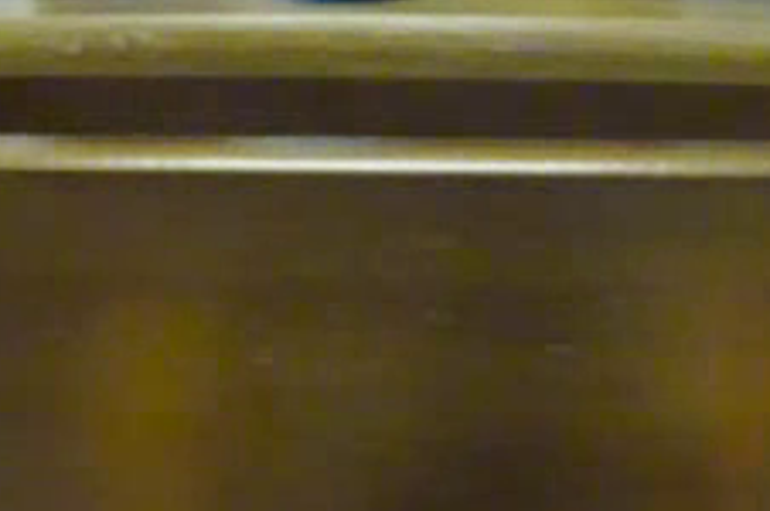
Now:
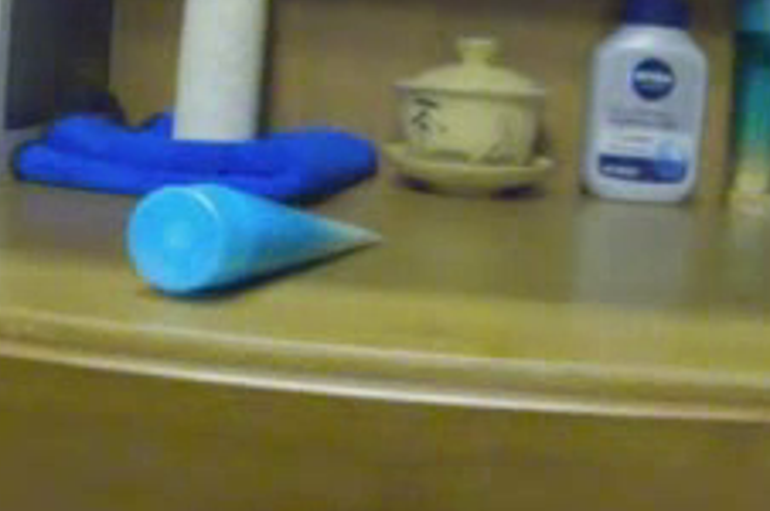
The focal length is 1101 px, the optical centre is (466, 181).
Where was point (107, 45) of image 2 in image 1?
out of view
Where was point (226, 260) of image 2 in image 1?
out of view
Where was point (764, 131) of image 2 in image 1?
out of view
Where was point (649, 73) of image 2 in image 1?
out of view
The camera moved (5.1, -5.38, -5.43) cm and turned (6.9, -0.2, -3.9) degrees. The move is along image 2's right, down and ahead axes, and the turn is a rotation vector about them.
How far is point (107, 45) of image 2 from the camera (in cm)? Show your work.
Match in image 1: out of view, so can't triangulate
Depth by eye ≈ 58.5 cm
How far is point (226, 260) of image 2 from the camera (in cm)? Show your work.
Match in image 1: out of view, so can't triangulate
Depth by eye ≈ 30.2 cm
